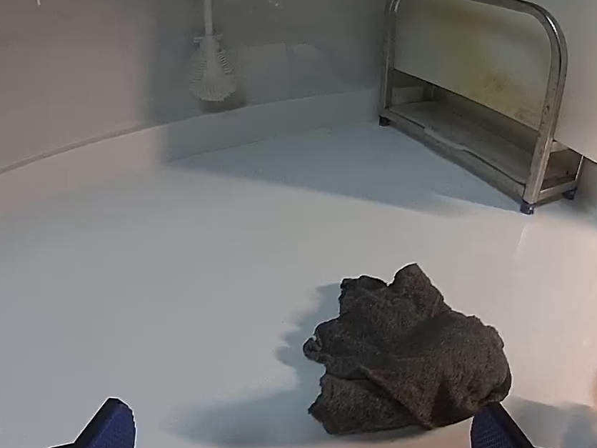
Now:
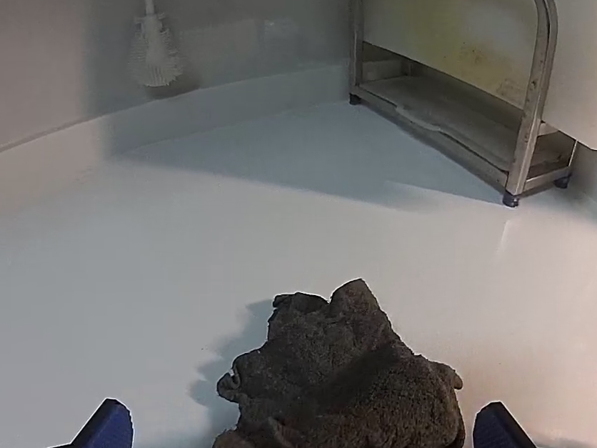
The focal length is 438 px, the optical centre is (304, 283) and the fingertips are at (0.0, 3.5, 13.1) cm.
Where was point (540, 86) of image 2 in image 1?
[552, 110]
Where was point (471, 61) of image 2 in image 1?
[492, 88]
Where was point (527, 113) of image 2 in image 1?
[542, 133]
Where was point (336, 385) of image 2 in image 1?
[409, 341]
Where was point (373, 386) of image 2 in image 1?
[441, 337]
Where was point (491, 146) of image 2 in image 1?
[508, 162]
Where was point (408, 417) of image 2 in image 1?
[471, 358]
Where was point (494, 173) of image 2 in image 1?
[512, 185]
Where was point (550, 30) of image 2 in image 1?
[561, 62]
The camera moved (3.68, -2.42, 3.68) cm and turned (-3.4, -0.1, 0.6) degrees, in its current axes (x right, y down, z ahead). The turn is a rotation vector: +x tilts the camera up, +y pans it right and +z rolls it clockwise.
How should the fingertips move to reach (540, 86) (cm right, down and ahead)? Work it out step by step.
Same point in image 1: (552, 110)
Lens distortion: too large to triangulate
Depth ~ 22.1 cm
Right of the camera ~ 14.5 cm
Down from the camera ~ -12.1 cm
Offset = (right, down, depth) - fingertips = (14.5, -12.1, 22.1) - (0.0, 3.5, 13.1) = (14.5, -15.6, 9.0) cm
Between the fingers? no
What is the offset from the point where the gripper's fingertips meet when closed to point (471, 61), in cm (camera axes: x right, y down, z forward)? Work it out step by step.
Same point in image 1: (492, 88)
Lens distortion: too large to triangulate
Depth ~ 27.0 cm
Right of the camera ~ 12.1 cm
Down from the camera ~ -16.0 cm
Offset = (right, down, depth) - fingertips = (12.1, -16.0, 27.0) - (0.0, 3.5, 13.1) = (12.1, -19.5, 13.9) cm
Between the fingers? no
